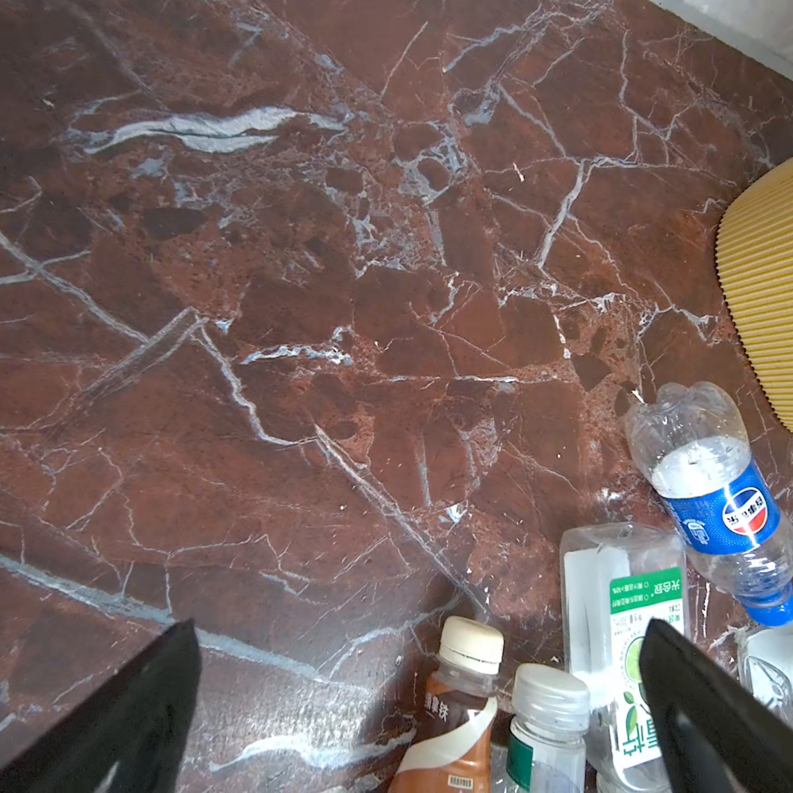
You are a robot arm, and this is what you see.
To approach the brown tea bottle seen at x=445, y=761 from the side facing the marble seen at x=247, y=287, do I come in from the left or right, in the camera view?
left

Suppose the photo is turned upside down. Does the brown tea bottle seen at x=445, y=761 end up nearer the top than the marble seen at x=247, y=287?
yes

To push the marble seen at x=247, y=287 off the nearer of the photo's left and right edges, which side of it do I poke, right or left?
right

